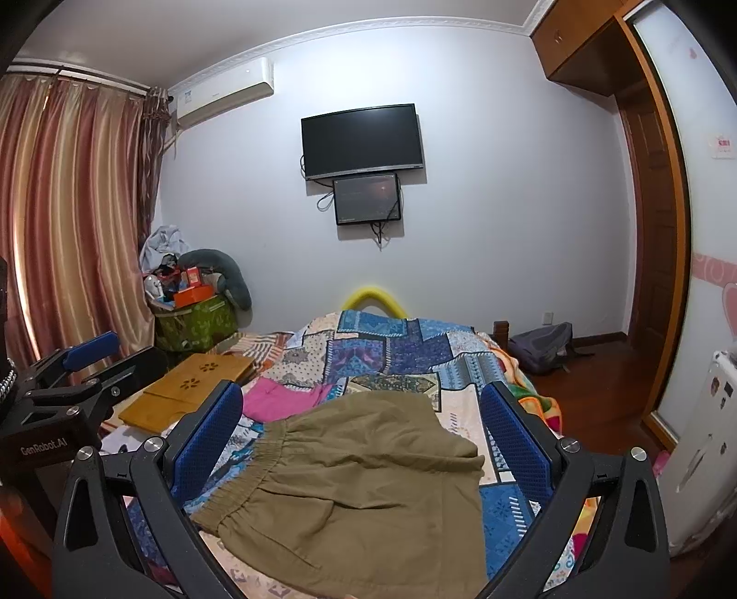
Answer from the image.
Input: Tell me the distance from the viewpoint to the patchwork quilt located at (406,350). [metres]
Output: Maybe 0.916 metres.
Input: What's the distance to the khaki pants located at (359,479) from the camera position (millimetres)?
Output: Estimated at 361 millimetres.
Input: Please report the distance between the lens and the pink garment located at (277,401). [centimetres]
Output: Somewhere near 72.2 centimetres.
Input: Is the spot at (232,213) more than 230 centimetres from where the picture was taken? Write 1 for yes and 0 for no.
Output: 0
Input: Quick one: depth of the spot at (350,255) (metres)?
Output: Its depth is about 1.785 metres.
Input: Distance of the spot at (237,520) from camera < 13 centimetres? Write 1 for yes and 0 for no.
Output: 0
